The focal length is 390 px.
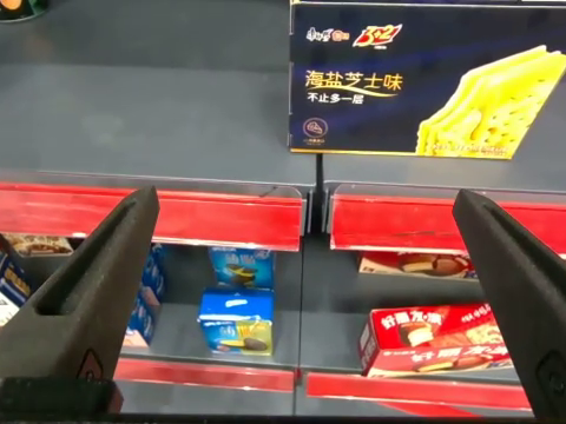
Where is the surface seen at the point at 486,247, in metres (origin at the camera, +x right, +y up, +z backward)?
(0.056, -0.010, -0.105)

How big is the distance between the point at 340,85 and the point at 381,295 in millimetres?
466

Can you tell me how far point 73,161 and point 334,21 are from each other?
7.66 inches

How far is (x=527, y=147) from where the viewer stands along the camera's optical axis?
10.48 inches

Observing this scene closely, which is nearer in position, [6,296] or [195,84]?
[195,84]

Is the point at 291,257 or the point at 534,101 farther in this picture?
the point at 291,257

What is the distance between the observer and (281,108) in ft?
0.980

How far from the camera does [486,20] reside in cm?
19.1

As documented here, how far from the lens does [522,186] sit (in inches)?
9.56

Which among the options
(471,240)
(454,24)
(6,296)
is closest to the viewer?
(471,240)

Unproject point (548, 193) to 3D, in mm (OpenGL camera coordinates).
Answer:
(168, 11, -240)

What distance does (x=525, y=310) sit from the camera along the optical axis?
0.088 meters

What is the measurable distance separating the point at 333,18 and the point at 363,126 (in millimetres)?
72

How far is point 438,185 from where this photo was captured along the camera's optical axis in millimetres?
245

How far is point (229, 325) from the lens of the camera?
1.609ft

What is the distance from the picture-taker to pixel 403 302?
61.2 cm

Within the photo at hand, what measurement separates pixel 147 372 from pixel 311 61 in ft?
1.699
